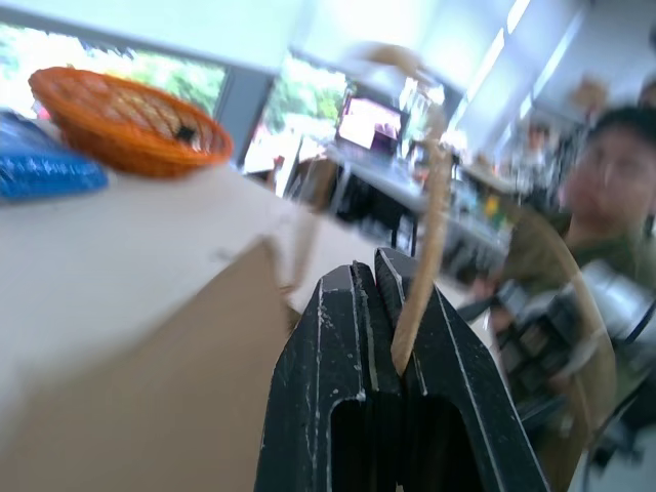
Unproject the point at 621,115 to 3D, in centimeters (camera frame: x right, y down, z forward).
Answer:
(60.7, -27.0, 82.7)

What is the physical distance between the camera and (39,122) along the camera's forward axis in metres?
0.51

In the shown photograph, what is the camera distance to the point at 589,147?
85.4 centimetres

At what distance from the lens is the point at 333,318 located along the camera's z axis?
66 millimetres

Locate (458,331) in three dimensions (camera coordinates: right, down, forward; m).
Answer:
(0.021, 0.014, 0.065)

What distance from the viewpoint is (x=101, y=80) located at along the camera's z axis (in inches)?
24.56

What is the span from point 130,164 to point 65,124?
91 mm

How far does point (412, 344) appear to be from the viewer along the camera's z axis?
0.06 metres

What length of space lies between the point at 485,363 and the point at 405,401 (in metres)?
0.01

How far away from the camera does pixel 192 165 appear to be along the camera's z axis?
58.1cm

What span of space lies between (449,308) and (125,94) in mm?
734

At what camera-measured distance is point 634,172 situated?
80.8 cm

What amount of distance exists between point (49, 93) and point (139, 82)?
19.0 centimetres

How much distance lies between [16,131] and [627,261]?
3.435ft

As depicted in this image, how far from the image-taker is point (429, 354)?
0.197 feet

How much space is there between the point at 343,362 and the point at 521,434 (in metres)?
0.03

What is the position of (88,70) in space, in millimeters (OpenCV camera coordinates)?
(-359, -265, 604)

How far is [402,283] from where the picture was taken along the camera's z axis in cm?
7.0
